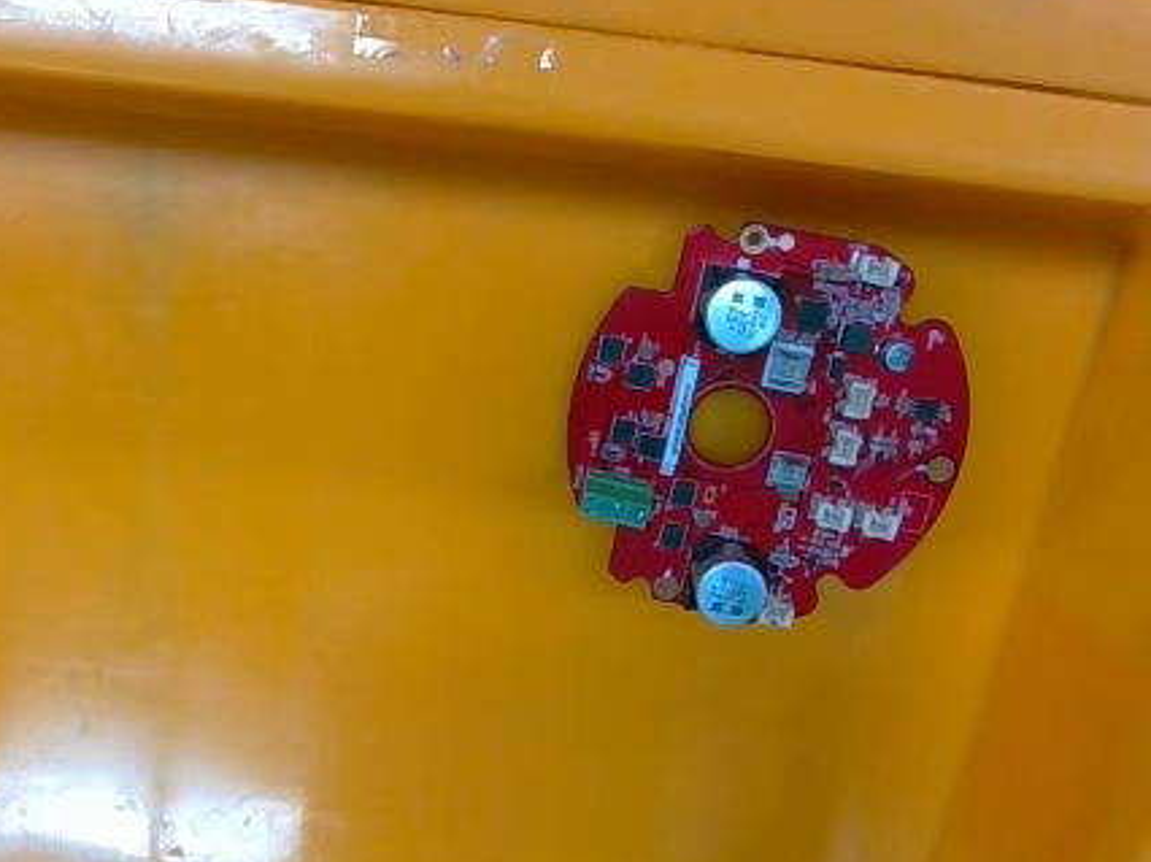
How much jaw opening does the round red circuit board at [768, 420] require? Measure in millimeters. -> Something like 92 millimeters.
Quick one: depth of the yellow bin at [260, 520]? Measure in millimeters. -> The depth is 256 millimeters.
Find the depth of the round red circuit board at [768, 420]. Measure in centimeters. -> About 25 centimeters.
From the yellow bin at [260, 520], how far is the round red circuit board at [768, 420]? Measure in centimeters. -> I get 12 centimeters.
